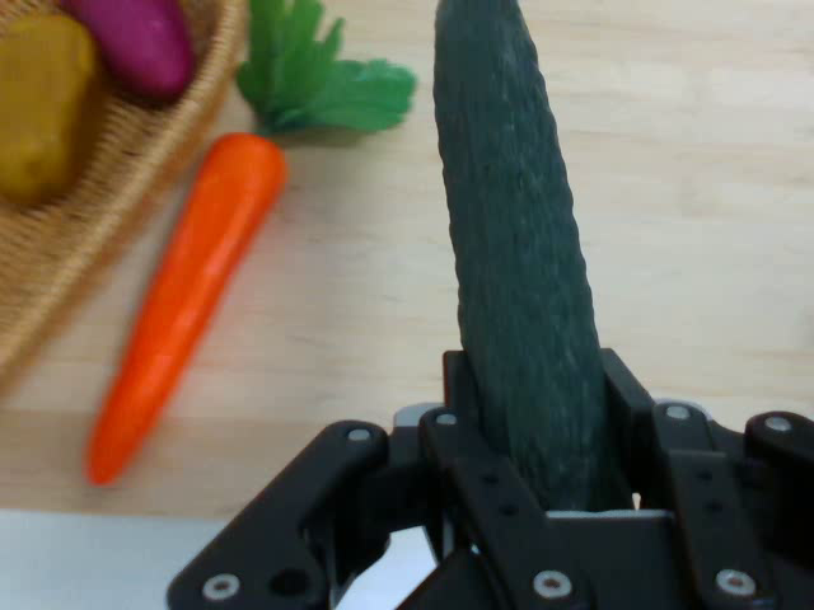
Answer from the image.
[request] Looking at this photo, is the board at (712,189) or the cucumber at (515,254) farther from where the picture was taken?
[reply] board
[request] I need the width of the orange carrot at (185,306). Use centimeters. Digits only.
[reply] 3.2
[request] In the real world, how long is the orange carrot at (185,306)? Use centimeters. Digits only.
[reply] 17.6
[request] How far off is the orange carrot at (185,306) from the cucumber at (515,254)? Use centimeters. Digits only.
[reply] 22.2
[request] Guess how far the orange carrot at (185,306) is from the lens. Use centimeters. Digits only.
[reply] 35.5
